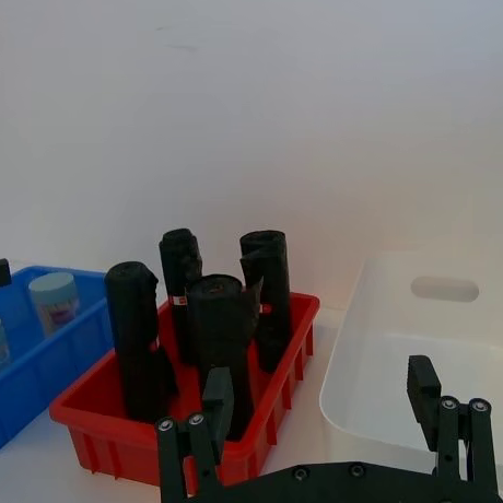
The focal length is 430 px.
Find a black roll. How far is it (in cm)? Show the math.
Pixel: (148, 377)
Edges: (115, 346), (157, 339)
Apparent size = √((157 - 115)² + (346 - 339)²) = 43 px
True size ≈ 3.6 cm
Depth = focal length · true size / apparent size = 430 · 3.6 / 43 = 36.0 cm
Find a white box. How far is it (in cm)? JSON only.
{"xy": [494, 334], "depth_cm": 51.0}
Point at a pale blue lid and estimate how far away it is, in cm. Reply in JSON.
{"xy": [53, 289], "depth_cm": 50.8}
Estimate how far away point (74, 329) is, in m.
0.467
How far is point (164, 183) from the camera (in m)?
0.624
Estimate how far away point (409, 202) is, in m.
0.537
